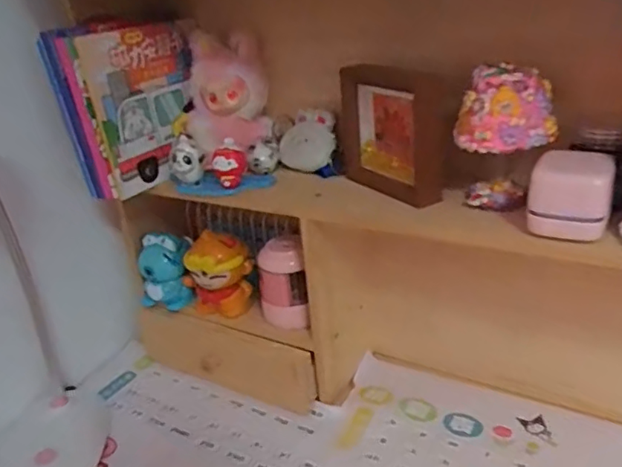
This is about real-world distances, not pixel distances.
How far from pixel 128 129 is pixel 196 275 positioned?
18.8 centimetres

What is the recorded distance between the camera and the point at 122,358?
2.570ft

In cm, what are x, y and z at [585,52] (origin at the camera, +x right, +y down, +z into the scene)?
(24.9, -16.4, 49.9)

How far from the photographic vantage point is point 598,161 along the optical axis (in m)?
0.436

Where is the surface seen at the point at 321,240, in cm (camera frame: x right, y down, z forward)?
(1.1, 0.8, 59.8)

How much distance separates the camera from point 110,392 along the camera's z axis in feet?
2.369

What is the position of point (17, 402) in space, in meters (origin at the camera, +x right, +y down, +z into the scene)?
(-0.349, 0.201, 0.664)

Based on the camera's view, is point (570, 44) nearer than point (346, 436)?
Yes

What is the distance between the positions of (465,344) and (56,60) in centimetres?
57.1

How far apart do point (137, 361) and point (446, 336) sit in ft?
1.415

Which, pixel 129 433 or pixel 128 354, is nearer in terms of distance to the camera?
pixel 129 433

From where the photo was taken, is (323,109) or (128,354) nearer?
(323,109)

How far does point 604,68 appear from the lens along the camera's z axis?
493 millimetres

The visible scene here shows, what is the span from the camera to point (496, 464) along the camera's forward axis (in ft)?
1.881

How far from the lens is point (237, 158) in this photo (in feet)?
1.987

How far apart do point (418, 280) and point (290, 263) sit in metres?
0.155

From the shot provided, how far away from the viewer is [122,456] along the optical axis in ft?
2.025

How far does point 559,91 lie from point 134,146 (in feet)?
1.473

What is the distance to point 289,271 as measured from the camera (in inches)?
24.79

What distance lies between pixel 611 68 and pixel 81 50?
0.512 m

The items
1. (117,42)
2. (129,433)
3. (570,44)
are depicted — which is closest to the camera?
(570,44)

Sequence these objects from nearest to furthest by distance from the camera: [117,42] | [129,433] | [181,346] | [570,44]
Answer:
[570,44], [117,42], [129,433], [181,346]

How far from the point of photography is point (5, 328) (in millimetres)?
608
